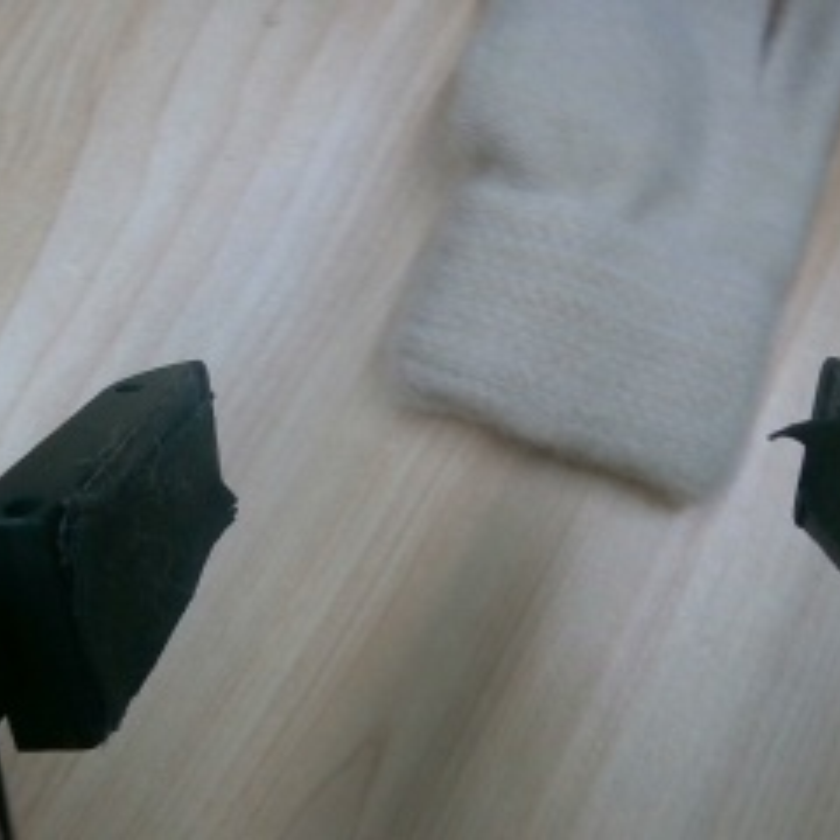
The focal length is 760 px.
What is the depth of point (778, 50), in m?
0.190
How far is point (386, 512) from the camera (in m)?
0.162
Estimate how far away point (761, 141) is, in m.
0.181
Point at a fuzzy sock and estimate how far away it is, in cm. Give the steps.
Location: (645, 110)
Edge pixels: (467, 153), (798, 256)
Size in pixels = sqrt((798 - 467)**2 + (256 - 153)**2) = 347 px
Physical size ~ 8.2 cm
Depth = focal length * physical size / size in pixels = 760 * 8.2 / 347 = 18.0 cm
